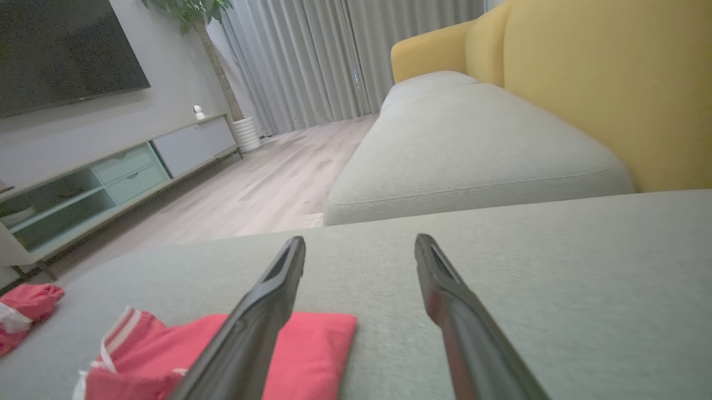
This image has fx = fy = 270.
From where the picture was taken, the spot at (58, 69) is about 1.63 m away.
The Euclidean distance from the spot at (325, 322) to the spot at (464, 15) measures 3.60 m.
The spot at (464, 15) lies at roughly 2.79 m from the camera.
